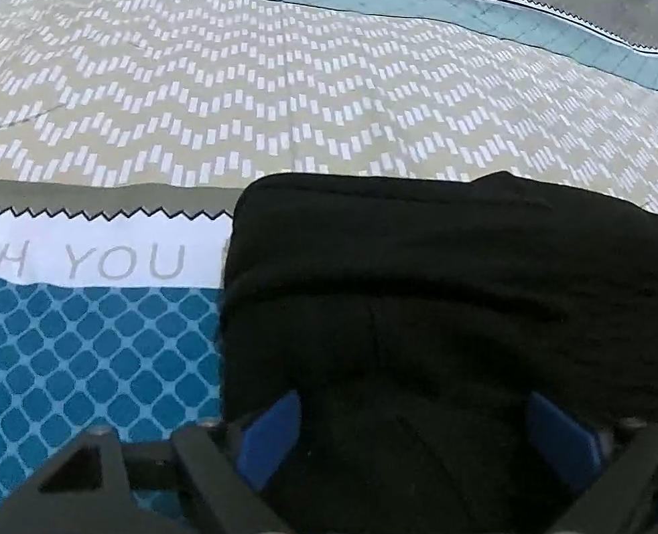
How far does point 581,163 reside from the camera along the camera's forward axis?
32.4 centimetres

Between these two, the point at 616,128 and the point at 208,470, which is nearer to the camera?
the point at 208,470

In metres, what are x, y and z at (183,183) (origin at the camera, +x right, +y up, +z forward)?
(-0.073, 0.041, 0.240)

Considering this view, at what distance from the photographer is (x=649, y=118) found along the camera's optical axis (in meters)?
0.426

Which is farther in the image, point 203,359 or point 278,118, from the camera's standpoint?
point 278,118

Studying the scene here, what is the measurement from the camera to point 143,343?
0.579ft

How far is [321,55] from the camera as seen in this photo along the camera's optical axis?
0.357 metres

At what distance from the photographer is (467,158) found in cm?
29.2

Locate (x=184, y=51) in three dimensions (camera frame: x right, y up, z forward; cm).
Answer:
(-10.8, 15.1, 32.4)

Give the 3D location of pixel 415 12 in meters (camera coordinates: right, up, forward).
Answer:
(0.079, 0.264, 0.464)

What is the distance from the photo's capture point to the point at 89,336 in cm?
17.4

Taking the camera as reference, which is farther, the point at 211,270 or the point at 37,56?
the point at 37,56

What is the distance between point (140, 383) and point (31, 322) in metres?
0.055

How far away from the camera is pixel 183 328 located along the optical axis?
184 millimetres

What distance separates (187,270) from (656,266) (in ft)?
0.696

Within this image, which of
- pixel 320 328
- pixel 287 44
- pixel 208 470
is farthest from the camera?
pixel 287 44

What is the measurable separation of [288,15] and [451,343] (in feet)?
1.192

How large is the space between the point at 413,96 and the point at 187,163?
0.169 meters

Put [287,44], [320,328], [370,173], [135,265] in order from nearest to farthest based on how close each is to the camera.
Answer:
1. [320,328]
2. [135,265]
3. [370,173]
4. [287,44]

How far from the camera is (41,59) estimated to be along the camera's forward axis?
0.283m

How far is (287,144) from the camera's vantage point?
277 mm

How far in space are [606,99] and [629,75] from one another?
0.524 feet

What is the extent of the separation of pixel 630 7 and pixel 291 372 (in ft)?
2.358
